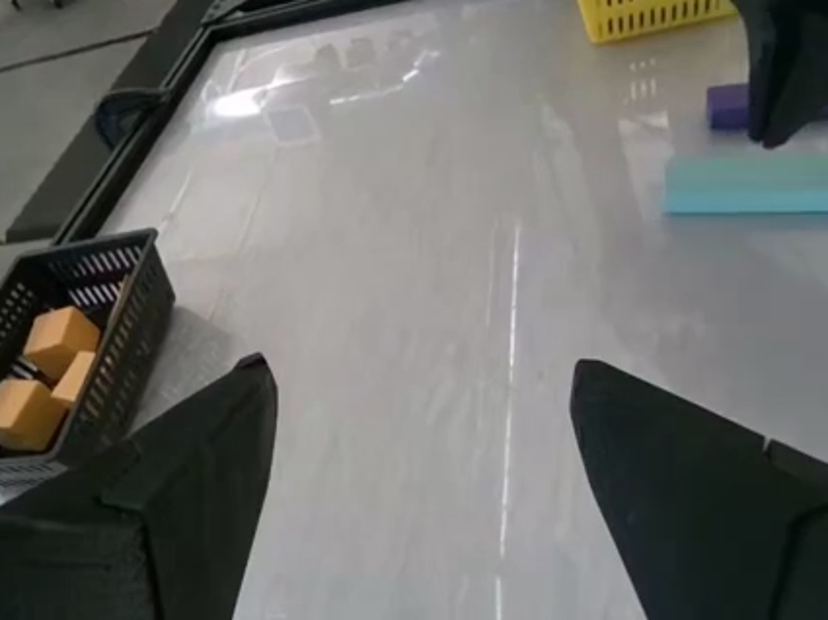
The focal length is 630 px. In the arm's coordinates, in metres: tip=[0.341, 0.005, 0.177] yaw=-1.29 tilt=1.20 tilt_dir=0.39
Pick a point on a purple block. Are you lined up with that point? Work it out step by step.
Purple block: at (729, 108)
Where the gripper would land if lowered straight down: below the image
Gap right in the image ≈ 0.166 m
Gap up in the image ≈ 0.264 m
Image right, in the arm's axes = (cos(yaw), sin(yaw)) = (cos(-1.29), sin(-1.29)) = (0.277, -0.961)
Image up, in the arm's axes = (-sin(yaw), cos(yaw)) = (0.961, 0.277)
Move = gap right × image right + gap up × image up = 0.166 × (0.277, -0.961) + 0.264 × (0.961, 0.277) = (0.300, -0.086) m
Target = tip + move = (0.341, 0.005) + (0.300, -0.086) = (0.641, -0.081) m
Distance to move = √(0.300² + (-0.086)²) = 0.312 m
Lined up (within 0.02 m)? 0.312 ≥ 0.02, so no
